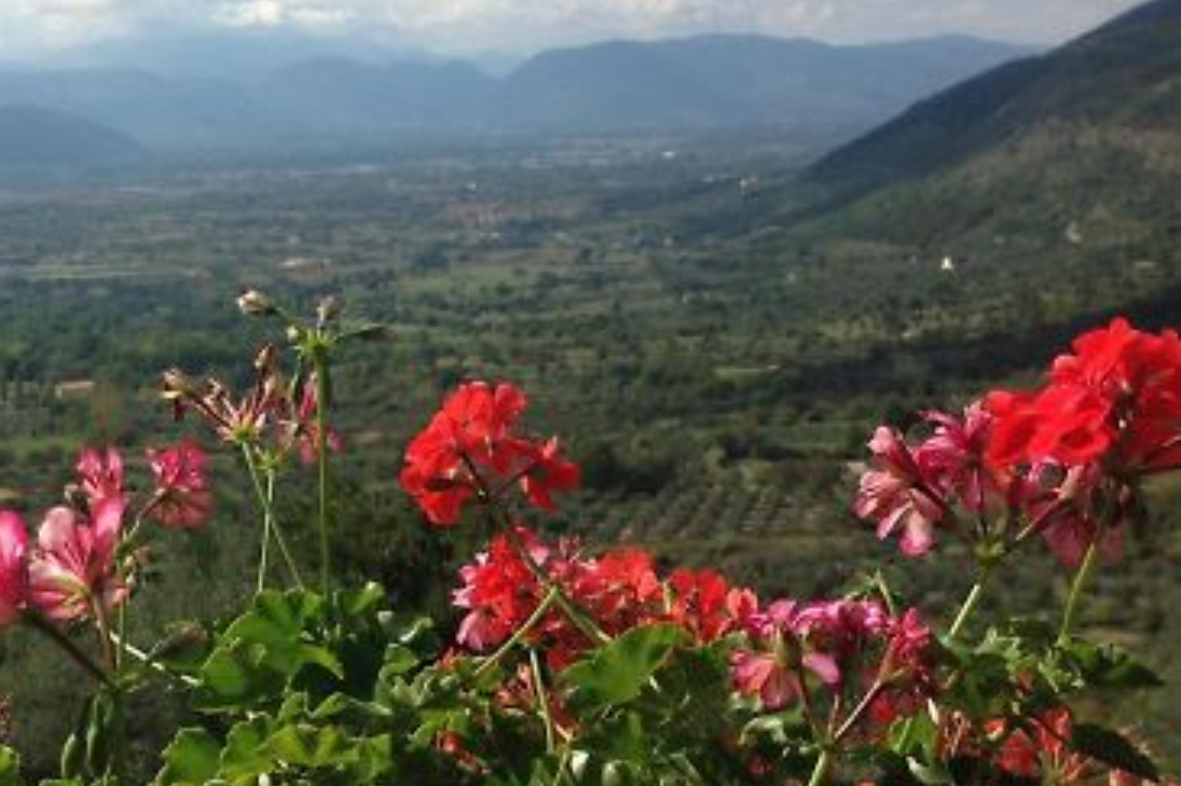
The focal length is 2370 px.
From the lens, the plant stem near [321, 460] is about 103cm away.
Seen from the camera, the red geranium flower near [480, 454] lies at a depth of 107cm.
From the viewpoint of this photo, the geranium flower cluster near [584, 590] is 111cm away.
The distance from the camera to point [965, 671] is 90cm.
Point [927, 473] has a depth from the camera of 95cm.
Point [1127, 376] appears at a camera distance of 87cm.
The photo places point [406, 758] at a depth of 92cm.
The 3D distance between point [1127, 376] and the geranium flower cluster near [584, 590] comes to 32cm.
